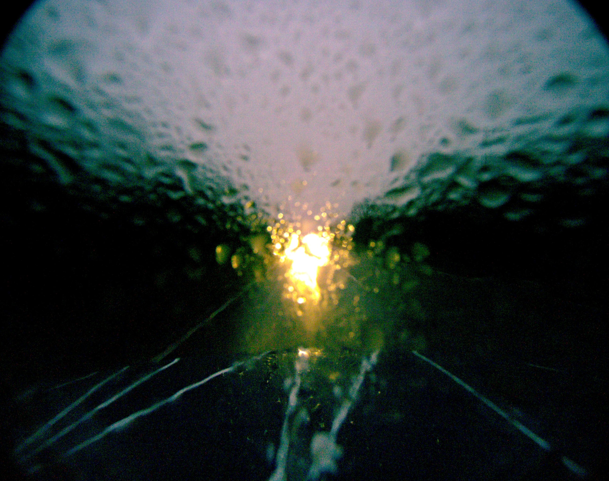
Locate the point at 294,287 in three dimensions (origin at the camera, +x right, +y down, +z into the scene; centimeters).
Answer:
(-41, 159, 767)

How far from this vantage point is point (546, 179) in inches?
433

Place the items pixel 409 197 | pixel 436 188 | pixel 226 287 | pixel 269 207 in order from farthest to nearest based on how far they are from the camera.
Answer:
pixel 269 207 > pixel 409 197 > pixel 436 188 > pixel 226 287

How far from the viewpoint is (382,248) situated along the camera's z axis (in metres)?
26.8

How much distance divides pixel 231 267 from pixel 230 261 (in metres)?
6.08

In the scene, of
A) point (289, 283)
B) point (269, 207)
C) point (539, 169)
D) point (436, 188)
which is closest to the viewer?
point (289, 283)

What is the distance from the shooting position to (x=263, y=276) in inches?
408

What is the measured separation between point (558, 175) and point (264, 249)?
3150 cm

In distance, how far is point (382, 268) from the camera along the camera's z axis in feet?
38.6

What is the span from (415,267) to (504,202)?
24.9 feet

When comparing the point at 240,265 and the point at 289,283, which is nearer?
the point at 289,283

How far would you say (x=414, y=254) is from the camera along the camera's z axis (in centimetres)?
1822

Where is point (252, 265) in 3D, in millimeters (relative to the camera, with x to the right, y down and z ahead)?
(-4070, 1718, 16490)

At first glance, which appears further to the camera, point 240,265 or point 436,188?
point 436,188

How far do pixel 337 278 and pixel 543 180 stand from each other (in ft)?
37.0

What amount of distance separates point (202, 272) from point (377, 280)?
375 inches

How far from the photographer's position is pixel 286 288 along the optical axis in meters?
7.63

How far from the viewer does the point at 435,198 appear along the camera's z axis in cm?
1994

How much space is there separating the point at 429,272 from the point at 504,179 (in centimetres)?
711

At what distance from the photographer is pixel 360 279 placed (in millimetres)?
8716

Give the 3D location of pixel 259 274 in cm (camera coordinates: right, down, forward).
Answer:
(-242, 165, 1118)

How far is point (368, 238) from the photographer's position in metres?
35.0

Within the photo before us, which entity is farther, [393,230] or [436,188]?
[393,230]
